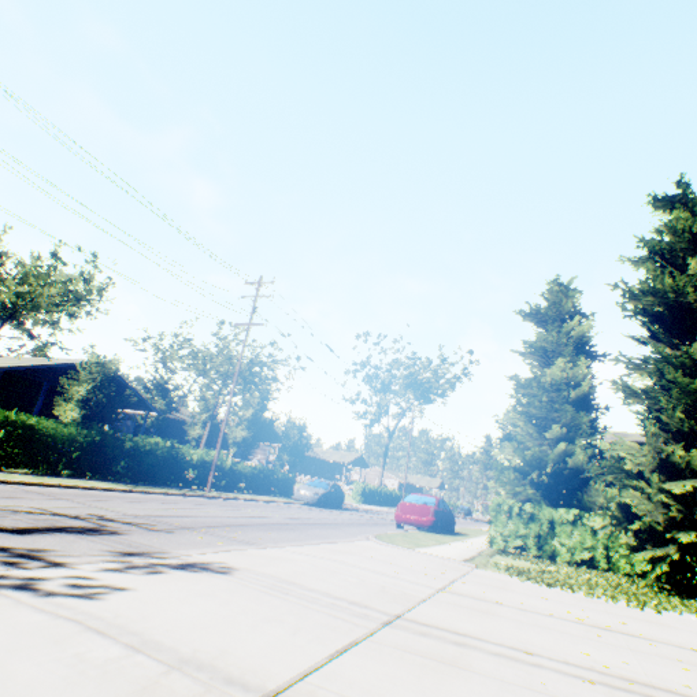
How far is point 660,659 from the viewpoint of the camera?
4.91m

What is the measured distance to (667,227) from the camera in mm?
13903

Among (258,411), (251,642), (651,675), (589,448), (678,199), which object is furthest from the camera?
(258,411)

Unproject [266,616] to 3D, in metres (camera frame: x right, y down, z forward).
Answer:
(-0.78, 2.59, 4.18)

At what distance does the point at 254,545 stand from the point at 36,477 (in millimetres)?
10805

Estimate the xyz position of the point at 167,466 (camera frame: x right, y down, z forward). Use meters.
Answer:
(-8.85, 5.88, 21.77)

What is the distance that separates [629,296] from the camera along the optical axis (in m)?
13.2

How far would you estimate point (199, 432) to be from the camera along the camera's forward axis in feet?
130

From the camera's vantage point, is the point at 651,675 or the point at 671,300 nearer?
the point at 651,675

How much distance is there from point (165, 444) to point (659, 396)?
67.5 ft

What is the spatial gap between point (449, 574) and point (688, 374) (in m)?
8.68

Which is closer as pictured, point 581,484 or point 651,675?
point 651,675

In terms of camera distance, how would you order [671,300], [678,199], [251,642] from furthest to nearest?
1. [678,199]
2. [671,300]
3. [251,642]

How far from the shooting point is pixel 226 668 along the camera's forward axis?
3003 mm

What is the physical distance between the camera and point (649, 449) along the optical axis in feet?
35.9

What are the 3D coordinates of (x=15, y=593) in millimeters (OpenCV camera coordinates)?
(-2812, 2092, 3772)

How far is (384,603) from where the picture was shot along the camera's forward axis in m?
5.50

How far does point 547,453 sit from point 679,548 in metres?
7.14

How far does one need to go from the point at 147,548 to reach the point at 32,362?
26.2 m

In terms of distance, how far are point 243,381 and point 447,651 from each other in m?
29.4

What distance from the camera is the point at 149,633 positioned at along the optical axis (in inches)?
132

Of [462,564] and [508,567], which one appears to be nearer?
[462,564]

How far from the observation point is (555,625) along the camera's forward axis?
19.0 ft
